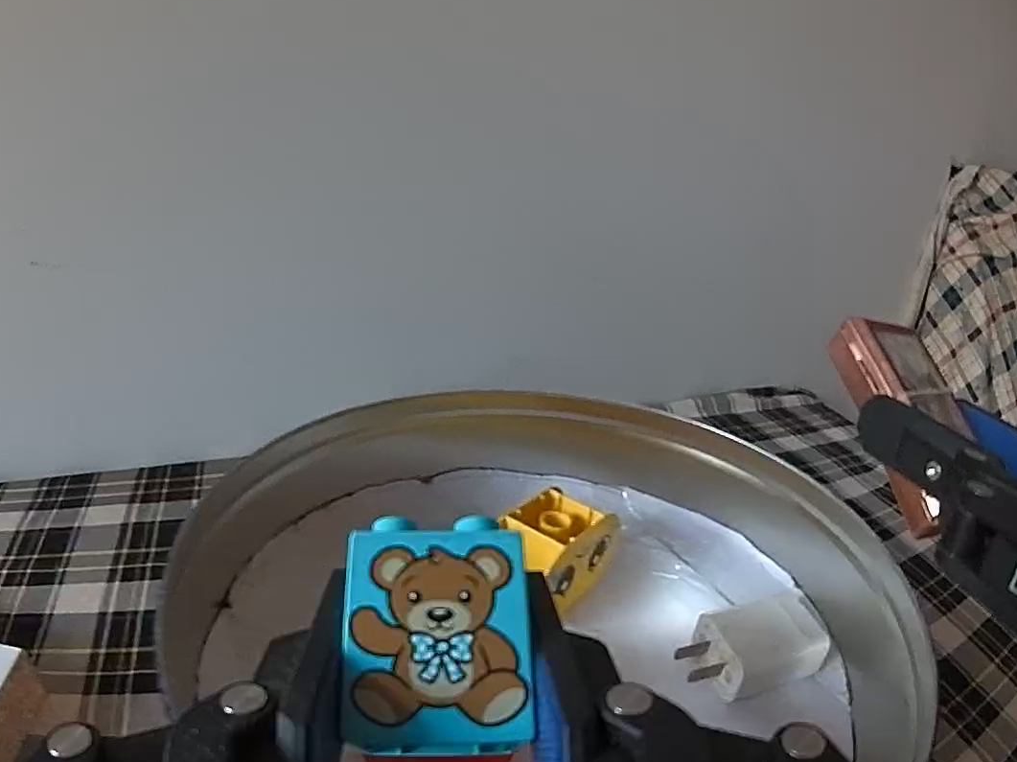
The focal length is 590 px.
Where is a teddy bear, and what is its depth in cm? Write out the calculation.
Location: (450, 658)
Endpoints: (351, 636), (501, 635)
Span in the image = sqrt((501 - 351)**2 + (636 - 635)**2) = 150 px
Real span ~ 2.5 cm
Distance from the camera = focal length * real span / span in the image = 590 * 2.5 / 150 = 9.8 cm
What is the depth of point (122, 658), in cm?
20.6
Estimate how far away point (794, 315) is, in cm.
46.0
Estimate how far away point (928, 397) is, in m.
0.14
